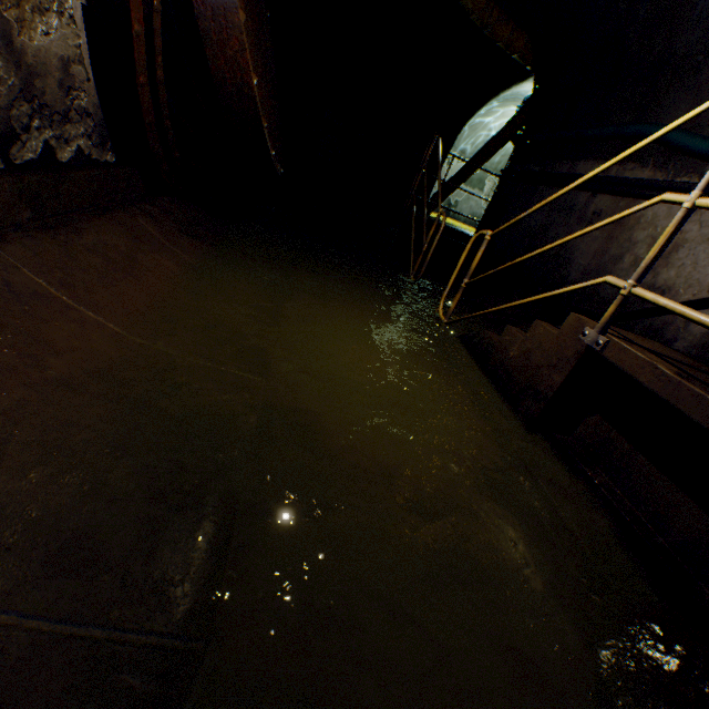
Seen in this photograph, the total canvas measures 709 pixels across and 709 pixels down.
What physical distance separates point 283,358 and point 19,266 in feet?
4.66

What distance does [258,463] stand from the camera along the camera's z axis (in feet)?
5.39

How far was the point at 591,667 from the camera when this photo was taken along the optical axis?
1.36 m

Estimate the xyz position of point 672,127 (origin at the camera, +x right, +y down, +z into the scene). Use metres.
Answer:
(1.71, -1.21, 1.90)

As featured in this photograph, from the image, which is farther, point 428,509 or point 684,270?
point 684,270

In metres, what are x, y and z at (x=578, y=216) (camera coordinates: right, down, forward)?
(2.72, -1.67, 4.30)

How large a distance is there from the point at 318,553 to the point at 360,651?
0.34m

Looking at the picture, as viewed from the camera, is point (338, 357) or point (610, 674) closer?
point (610, 674)

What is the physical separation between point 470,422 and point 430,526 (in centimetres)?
114

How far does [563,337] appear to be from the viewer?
2266 millimetres

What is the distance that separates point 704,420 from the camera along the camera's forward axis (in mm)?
1476

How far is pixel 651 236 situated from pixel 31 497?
4.67 m

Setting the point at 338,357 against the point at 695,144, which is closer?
the point at 338,357

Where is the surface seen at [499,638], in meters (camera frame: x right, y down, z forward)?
(0.54, 1.06, 1.33)

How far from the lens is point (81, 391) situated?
4.57 feet

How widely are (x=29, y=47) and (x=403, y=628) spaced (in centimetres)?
300

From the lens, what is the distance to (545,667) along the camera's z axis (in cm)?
130

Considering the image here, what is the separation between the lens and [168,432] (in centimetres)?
144

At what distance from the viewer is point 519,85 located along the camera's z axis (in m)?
9.14

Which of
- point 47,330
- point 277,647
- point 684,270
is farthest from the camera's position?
point 684,270

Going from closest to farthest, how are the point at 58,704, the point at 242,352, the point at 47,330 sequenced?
the point at 58,704 → the point at 47,330 → the point at 242,352

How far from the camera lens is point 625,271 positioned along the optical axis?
3531 millimetres

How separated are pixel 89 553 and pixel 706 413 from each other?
228cm
